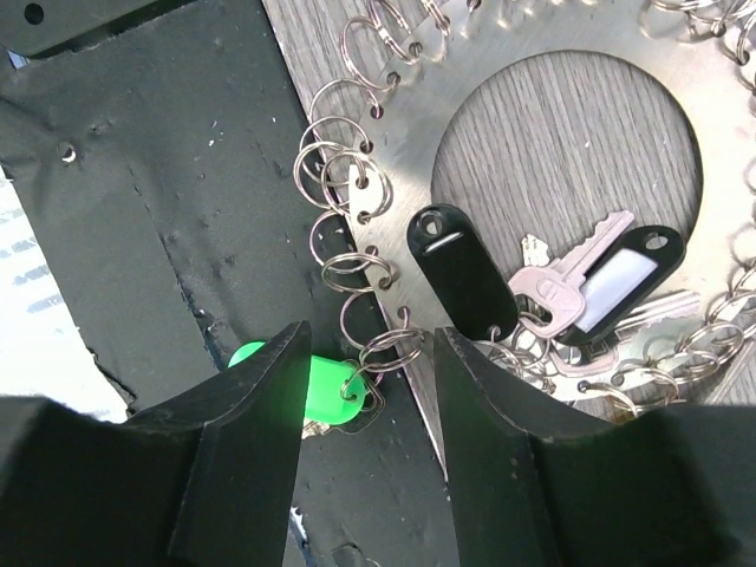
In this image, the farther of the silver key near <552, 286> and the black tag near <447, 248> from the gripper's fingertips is the silver key.
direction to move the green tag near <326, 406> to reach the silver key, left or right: right
